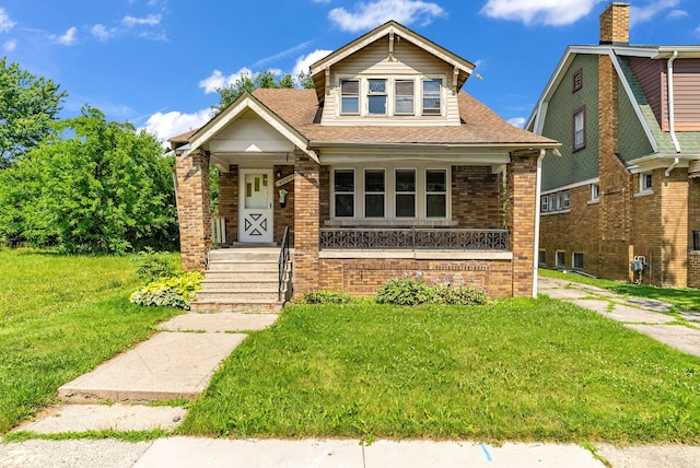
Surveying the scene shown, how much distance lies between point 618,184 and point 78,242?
942 inches

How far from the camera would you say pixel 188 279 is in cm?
927

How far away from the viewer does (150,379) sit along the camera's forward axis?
14.9 ft

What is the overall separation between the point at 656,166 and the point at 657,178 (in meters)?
0.38

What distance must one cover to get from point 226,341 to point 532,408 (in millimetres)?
4387

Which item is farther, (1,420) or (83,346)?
(83,346)

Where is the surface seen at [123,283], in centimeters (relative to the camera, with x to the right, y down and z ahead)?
(-670, 147, 1176)

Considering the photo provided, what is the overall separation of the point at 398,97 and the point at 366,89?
94cm

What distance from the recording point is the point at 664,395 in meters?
4.15

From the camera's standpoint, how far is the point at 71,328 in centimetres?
675

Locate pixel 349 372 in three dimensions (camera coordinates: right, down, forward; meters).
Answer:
(-0.01, 1.65, 4.74)

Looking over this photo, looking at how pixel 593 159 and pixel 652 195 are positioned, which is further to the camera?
pixel 593 159

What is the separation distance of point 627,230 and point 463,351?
37.0 ft

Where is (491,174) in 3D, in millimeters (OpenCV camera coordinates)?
(4211, -1772, 11844)

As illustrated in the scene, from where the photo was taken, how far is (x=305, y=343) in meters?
5.89

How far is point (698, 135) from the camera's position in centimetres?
1224

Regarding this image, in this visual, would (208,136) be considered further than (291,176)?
No

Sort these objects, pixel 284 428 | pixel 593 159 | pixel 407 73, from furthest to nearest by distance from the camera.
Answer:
pixel 593 159 → pixel 407 73 → pixel 284 428

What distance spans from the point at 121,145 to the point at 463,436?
72.0 ft

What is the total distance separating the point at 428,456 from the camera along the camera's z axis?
3.16 meters

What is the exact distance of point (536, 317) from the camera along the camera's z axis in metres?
7.68

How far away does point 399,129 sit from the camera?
1098 centimetres

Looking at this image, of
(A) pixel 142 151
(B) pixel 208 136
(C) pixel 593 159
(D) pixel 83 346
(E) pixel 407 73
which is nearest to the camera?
(D) pixel 83 346
